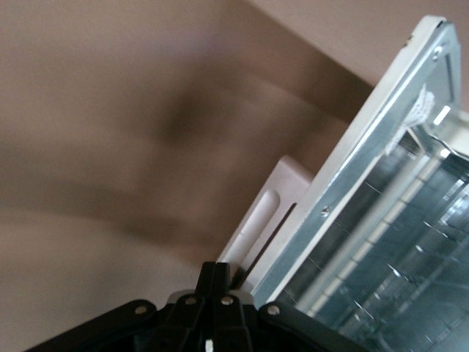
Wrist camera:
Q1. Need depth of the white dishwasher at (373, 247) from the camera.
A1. The camera is 9.4 in from the white dishwasher at (373, 247).

